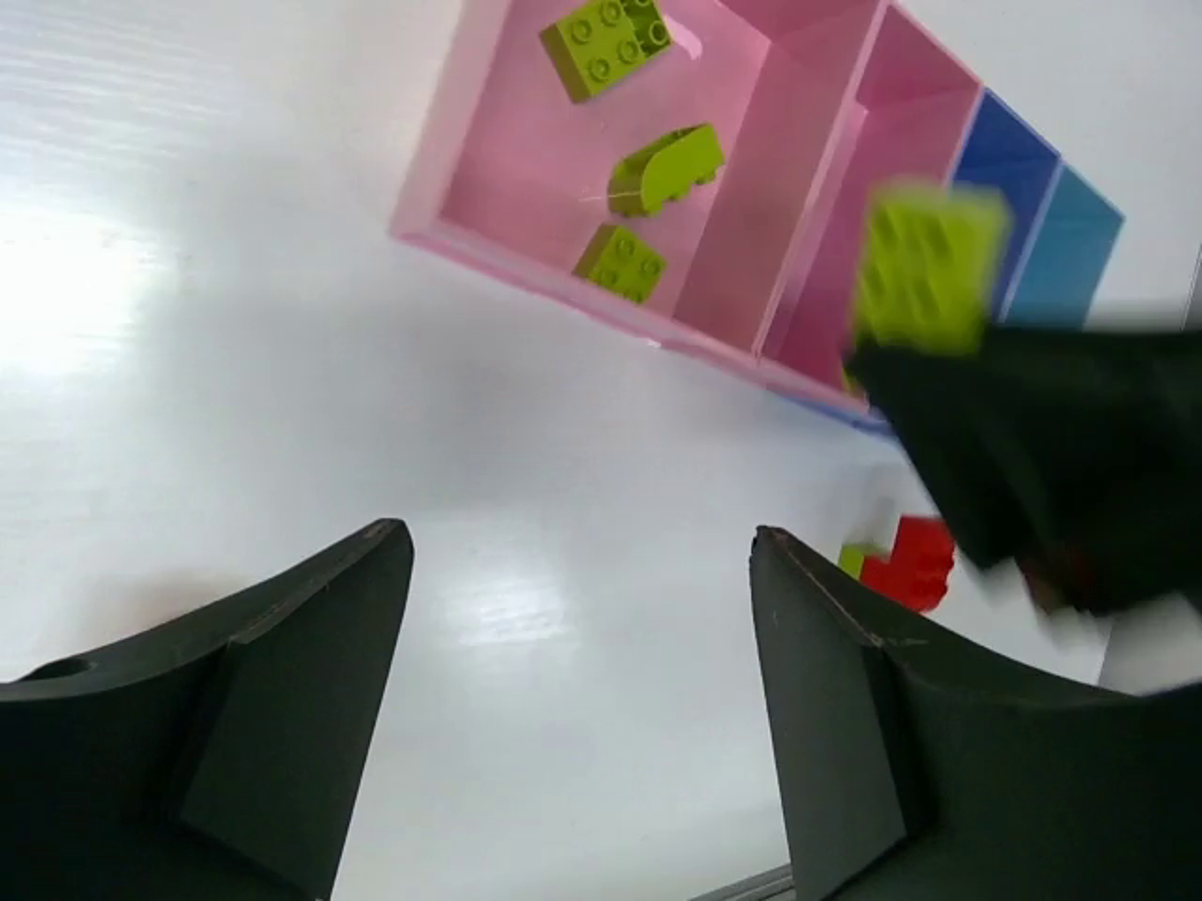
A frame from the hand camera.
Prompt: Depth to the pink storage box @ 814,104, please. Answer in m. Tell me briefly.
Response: The pink storage box @ 814,104 is at a depth of 0.330m.

